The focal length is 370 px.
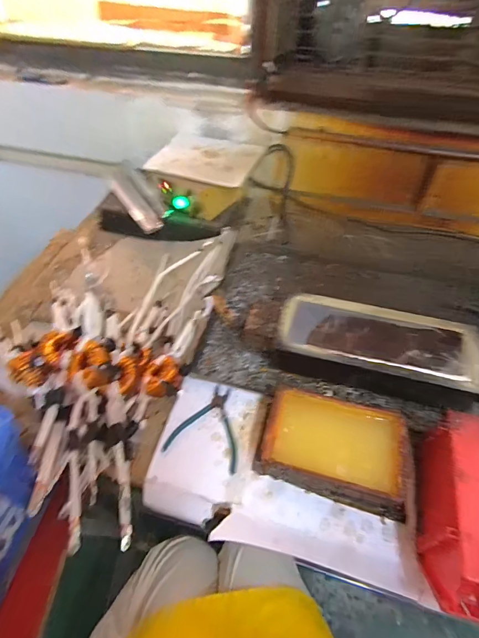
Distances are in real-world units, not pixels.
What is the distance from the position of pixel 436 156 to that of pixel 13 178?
4.474 ft

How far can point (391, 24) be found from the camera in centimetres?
82.0

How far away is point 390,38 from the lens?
83.2 centimetres

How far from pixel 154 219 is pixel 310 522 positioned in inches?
28.31

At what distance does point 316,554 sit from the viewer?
20.14 inches

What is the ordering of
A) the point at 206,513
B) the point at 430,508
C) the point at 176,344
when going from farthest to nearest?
the point at 176,344 → the point at 206,513 → the point at 430,508

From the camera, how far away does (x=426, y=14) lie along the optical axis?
30.51 inches

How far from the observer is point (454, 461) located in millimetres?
480

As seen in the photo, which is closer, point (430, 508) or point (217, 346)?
point (430, 508)

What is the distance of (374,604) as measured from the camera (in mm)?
1124

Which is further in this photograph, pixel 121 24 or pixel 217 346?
pixel 121 24

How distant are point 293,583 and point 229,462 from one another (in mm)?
214

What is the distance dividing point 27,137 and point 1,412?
1.107 meters

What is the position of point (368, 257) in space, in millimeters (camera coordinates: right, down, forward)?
(324, -155, 929)

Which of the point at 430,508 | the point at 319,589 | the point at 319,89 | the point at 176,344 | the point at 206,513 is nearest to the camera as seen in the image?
the point at 430,508

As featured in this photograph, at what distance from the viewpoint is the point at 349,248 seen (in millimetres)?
949

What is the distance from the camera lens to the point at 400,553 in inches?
20.32

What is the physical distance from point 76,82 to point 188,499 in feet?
3.776

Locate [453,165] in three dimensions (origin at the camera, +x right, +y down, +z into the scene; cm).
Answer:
(52.7, -37.8, 90.9)

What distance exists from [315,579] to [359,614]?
0.155 metres

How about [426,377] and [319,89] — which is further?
[319,89]

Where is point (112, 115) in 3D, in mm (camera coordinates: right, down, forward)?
(-364, -580, 1056)

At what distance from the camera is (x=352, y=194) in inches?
40.59
